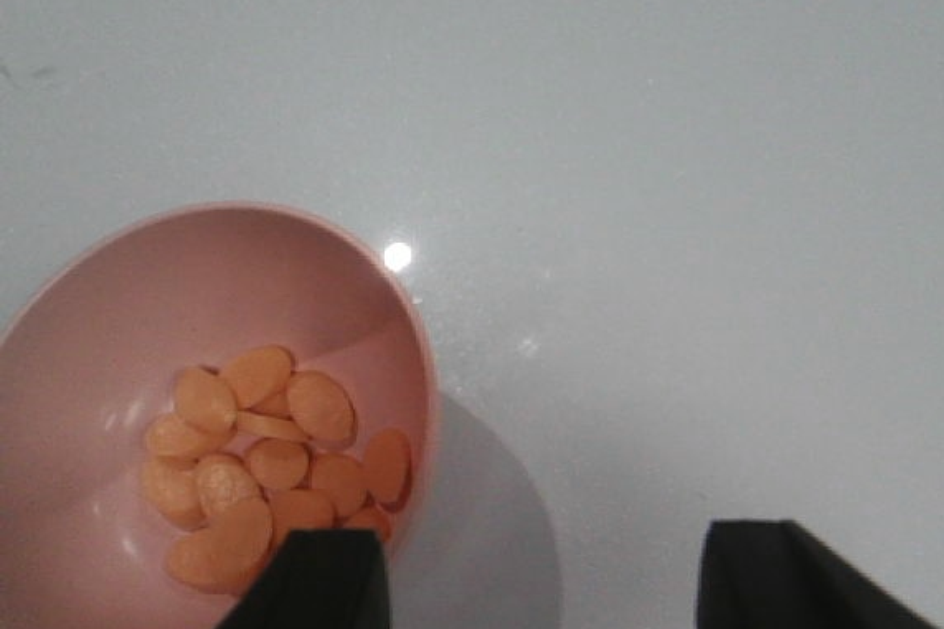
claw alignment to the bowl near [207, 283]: left 0.102m, up 0.005m
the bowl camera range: 0.254m
